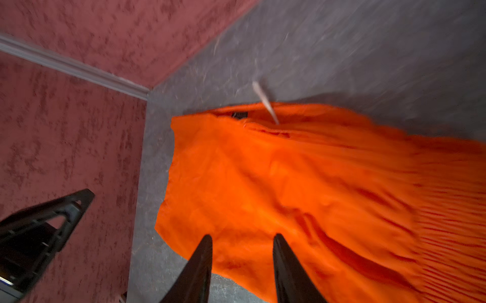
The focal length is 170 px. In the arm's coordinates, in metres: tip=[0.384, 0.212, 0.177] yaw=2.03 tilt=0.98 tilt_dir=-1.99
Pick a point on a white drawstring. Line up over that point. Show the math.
White drawstring: at (257, 87)
Where the gripper would land: (324, 214)
Error right in the picture: about -0.093 m
Error up in the picture: about 0.193 m
Picture right, in the arm's axes = (cos(yaw), sin(yaw)) = (cos(2.03), sin(2.03)) = (-0.443, 0.896)
Picture up, in the arm's axes = (-sin(yaw), cos(yaw)) = (-0.896, -0.443)
Move = error right * picture right + error up * picture up = -0.093 * (-0.443, 0.896) + 0.193 * (-0.896, -0.443) = (-0.132, -0.169) m
Target = tip + move = (0.384, 0.212) + (-0.132, -0.169) = (0.252, 0.043) m
Distance to move = sqrt((-0.132)^2 + (-0.169)^2) = 0.214 m
Lined up to begin with (within 0.02 m)? 0.214 >= 0.02, so no
